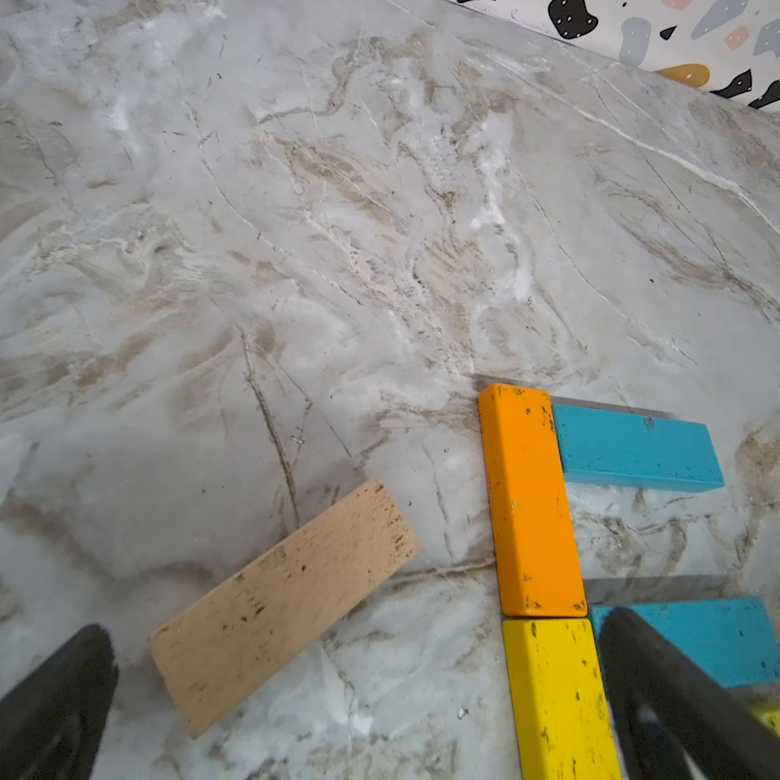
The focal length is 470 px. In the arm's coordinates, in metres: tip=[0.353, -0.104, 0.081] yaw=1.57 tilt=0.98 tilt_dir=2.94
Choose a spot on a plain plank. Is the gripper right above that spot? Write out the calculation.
Plain plank: at (229, 642)
Going straight down, the gripper lands at: (286, 643)
Gap right in the image ≈ -0.017 m
Gap up in the image ≈ 0.000 m
Image right, in the arm's axes = (cos(yaw), sin(yaw)) = (cos(1.57), sin(1.57)) = (0.001, 1.000)
Image up, in the arm's axes = (-sin(yaw), cos(yaw)) = (-1.000, 0.001)
Move = gap right * image right + gap up * image up = -0.017 * (0.001, 1.000) + 0.000 * (-1.000, 0.001) = (0.000, -0.017) m
Goal = tip + move = (0.353, -0.104) + (0.000, -0.017) = (0.353, -0.121) m
Length of the move = sqrt(0.000^2 + (-0.017)^2) = 0.017 m
Lined up (within 0.02 m)? 0.017 < 0.02, so yes
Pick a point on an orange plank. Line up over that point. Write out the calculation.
Orange plank: at (539, 573)
Going straight down, the gripper lands at: (286, 643)
Gap right in the image ≈ 0.095 m
Gap up in the image ≈ 0.021 m
Image right, in the arm's axes = (cos(yaw), sin(yaw)) = (cos(1.57), sin(1.57)) = (0.001, 1.000)
Image up, in the arm's axes = (-sin(yaw), cos(yaw)) = (-1.000, 0.001)
Move = gap right * image right + gap up * image up = 0.095 * (0.001, 1.000) + 0.021 * (-1.000, 0.001) = (-0.021, 0.095) m
Goal = tip + move = (0.353, -0.104) + (-0.021, 0.095) = (0.332, -0.009) m
Length of the move = sqrt((-0.021)^2 + 0.095^2) = 0.097 m
Lined up already (within 0.02 m)? 0.097 >= 0.02, so no
